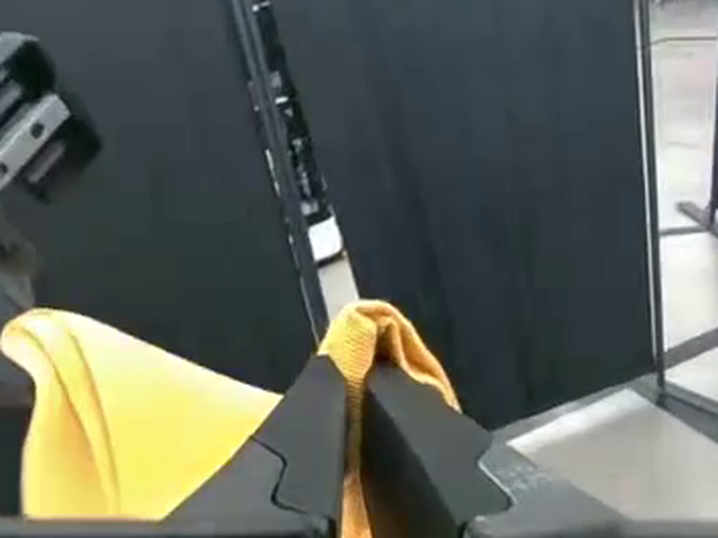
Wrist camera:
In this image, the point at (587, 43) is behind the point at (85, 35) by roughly 0.36 meters.
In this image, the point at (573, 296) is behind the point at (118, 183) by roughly 0.48 meters.
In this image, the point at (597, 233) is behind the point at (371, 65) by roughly 0.29 meters.
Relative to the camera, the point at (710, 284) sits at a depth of 2.26 meters.
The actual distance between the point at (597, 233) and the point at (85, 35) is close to 1.21 meters.
